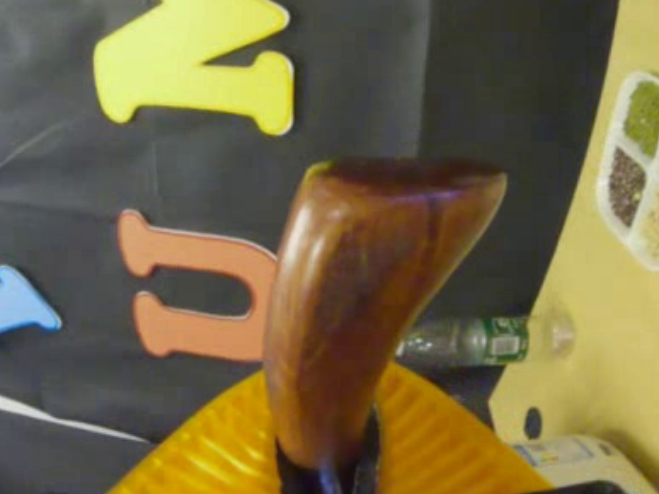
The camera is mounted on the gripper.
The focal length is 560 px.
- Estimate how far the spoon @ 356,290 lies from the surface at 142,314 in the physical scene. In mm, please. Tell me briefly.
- The distance separating the surface at 142,314 and the spoon @ 356,290 is roughly 926 millimeters.
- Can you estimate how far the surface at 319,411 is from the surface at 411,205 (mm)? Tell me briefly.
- The distance of the surface at 411,205 from the surface at 319,411 is about 47 millimeters.
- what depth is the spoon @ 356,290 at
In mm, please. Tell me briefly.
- From the viewpoint of this photo, the spoon @ 356,290 is 80 millimeters away.
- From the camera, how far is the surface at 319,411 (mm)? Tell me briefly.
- The distance between the lens and the surface at 319,411 is 95 millimeters.
